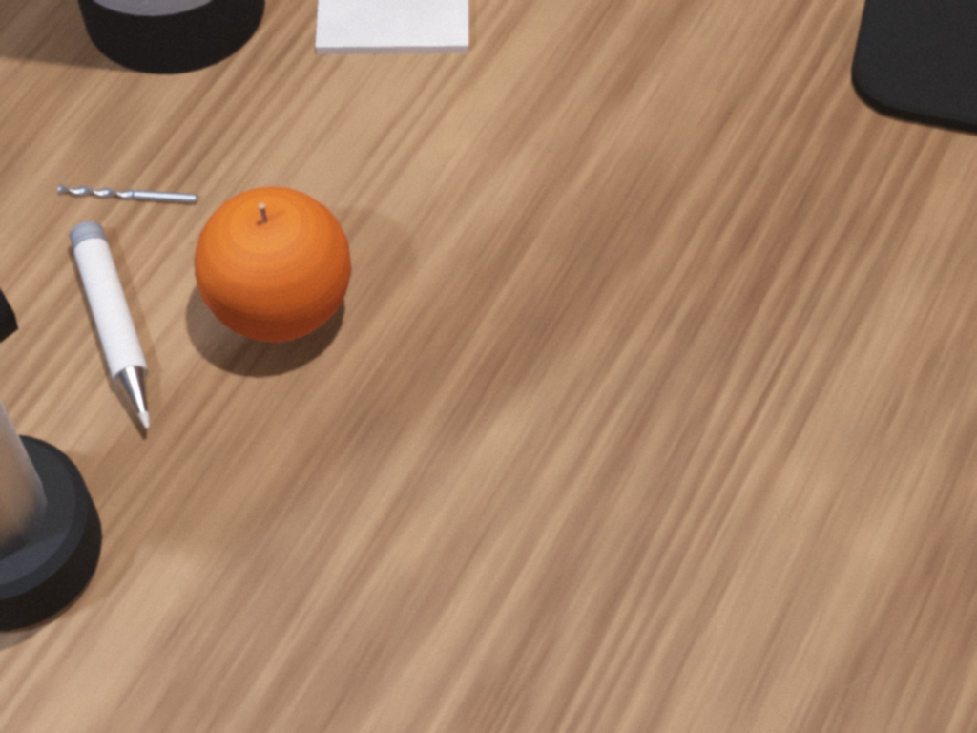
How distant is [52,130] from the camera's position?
791 mm

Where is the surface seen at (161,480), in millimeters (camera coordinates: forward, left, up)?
(693, 132, -46)

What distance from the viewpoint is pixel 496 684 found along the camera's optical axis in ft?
2.12

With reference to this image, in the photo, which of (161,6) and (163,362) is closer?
(163,362)

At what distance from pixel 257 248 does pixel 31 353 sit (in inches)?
4.64

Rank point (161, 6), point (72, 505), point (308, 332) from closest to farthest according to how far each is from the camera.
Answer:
point (72, 505)
point (308, 332)
point (161, 6)

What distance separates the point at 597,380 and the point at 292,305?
13.1 centimetres

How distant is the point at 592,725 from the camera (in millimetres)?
637

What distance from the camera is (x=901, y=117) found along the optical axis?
2.584 feet

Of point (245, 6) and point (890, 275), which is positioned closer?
point (890, 275)

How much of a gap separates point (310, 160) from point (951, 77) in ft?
0.98

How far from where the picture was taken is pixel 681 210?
0.76 metres

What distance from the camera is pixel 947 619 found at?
25.94 inches

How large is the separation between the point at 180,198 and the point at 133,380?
3.99 inches

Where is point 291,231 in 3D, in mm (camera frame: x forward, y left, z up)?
(687, 79, 54)

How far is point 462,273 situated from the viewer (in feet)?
2.45

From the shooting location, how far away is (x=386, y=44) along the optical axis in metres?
0.81

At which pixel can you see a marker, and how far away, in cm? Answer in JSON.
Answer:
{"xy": [112, 315], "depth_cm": 71.8}
